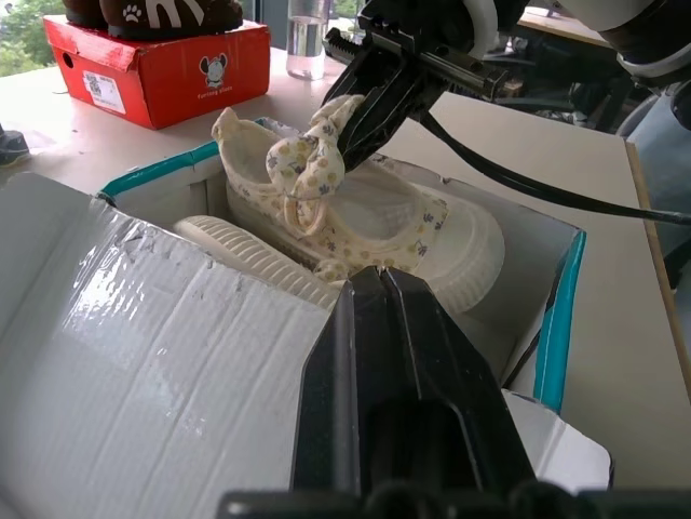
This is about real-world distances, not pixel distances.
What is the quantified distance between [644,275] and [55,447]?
0.403 metres

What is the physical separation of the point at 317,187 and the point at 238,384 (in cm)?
9.0

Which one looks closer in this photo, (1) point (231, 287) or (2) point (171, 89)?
(1) point (231, 287)

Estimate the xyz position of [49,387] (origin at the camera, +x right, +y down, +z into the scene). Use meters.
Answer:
(-0.111, 0.048, 0.162)

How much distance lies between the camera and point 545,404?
11.7 centimetres

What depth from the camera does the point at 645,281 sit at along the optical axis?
1.114ft

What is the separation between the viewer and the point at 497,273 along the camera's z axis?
21.5 cm

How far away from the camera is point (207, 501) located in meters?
0.131

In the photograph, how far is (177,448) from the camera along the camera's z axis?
0.138 meters

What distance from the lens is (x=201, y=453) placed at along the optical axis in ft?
0.445

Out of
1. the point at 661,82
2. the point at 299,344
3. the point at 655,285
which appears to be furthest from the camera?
the point at 655,285

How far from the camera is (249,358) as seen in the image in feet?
0.462

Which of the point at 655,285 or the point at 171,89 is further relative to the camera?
the point at 171,89

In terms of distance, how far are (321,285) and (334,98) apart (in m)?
0.093

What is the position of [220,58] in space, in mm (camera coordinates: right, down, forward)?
(-140, -233, 490)

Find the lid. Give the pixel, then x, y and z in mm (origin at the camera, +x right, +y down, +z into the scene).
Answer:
[129,356], at (-78, 34, 155)

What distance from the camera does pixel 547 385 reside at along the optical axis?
0.128 metres

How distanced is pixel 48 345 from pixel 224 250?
7.8cm
